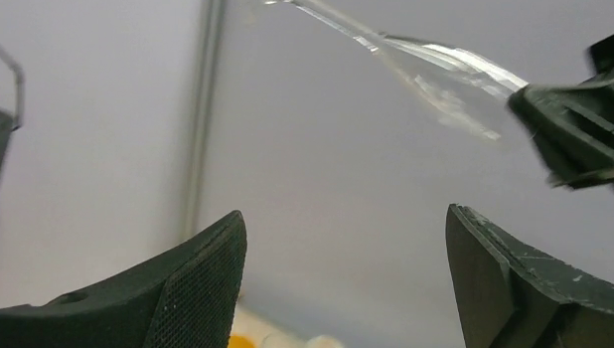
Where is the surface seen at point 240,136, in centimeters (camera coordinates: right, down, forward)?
(-13.7, -8.0, 92.9)

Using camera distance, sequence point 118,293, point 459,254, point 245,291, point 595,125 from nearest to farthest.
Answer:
point 118,293
point 459,254
point 595,125
point 245,291

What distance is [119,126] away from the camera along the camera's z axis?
2.602 ft

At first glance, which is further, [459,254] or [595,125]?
[595,125]

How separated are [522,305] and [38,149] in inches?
29.40

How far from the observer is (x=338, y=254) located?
2.893 ft

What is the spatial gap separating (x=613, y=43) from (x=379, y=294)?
638 mm

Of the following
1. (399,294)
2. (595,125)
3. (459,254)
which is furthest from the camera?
(399,294)

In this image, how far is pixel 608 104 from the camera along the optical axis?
0.289m

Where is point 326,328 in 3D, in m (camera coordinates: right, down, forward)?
(0.045, 0.335, 0.941)

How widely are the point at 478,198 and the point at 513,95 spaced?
477 millimetres

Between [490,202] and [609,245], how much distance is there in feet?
0.633

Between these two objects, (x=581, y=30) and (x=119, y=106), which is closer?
(x=581, y=30)

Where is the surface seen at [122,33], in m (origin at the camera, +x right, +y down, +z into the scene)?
(-0.302, -0.233, 0.733)

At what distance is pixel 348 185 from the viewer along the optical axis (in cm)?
83.5

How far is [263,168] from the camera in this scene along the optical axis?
920 millimetres

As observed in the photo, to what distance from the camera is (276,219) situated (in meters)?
0.936

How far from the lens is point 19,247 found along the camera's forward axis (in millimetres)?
713

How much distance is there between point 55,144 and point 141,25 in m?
0.240

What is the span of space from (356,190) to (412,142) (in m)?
0.149

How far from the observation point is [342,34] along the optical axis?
769mm

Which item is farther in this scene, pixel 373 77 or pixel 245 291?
pixel 245 291

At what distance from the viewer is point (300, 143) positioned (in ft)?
2.836
